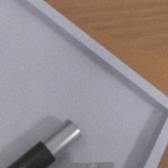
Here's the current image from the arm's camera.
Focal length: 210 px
### What's the camera depth reading for the tray @ [18, 96]?
13.3 cm, roughly.

### What is the direct line distance between the spot at pixel [64, 21] and the battery @ [36, 160]?
My estimate is 9.0 cm.

### Can you estimate how far the spot at pixel [5, 143] is from the spot at pixel [5, 70]?
Estimated: 4.5 cm.

### Is the battery @ [36, 160] nearer the camera than the spot at pixel [122, 133], or is it the reverse?
Should be the battery @ [36, 160].

### How much distance separates the camera from the spot at pixel [5, 70]?
I'd estimate 13.5 cm.

### If I'm looking through this camera, how far away is the spot at pixel [158, 126]?
The spot at pixel [158, 126] sits about 14.9 cm away.

### What depth does the camera see the spot at pixel [5, 143] at?
Depth: 12.3 cm.

